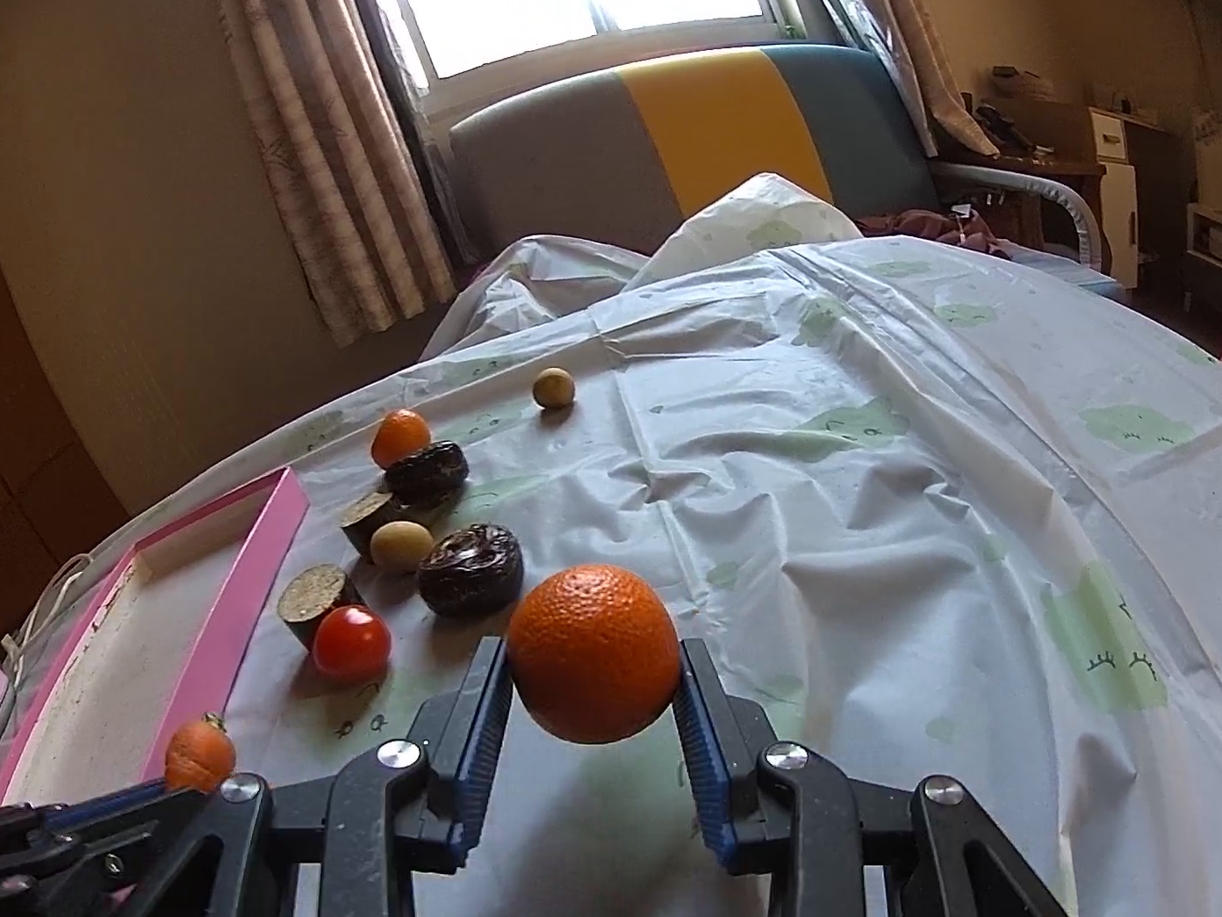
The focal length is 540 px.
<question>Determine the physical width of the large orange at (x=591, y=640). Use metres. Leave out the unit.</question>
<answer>0.034</answer>
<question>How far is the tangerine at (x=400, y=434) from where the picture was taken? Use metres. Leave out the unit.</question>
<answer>0.311</answer>
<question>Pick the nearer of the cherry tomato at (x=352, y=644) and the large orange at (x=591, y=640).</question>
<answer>large orange</answer>
